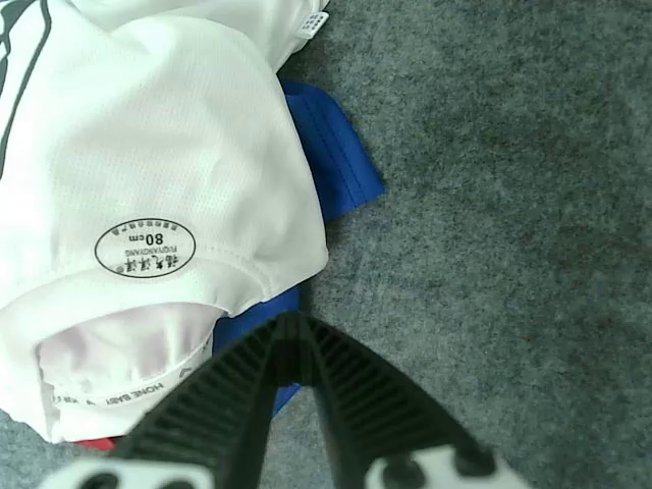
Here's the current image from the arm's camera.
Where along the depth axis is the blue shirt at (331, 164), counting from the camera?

22.4 cm

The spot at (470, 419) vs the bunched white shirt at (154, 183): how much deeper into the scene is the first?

9.6 cm

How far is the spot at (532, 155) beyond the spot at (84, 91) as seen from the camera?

8.5 cm

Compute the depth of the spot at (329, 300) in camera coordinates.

24.5 cm

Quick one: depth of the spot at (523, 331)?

24.4 cm

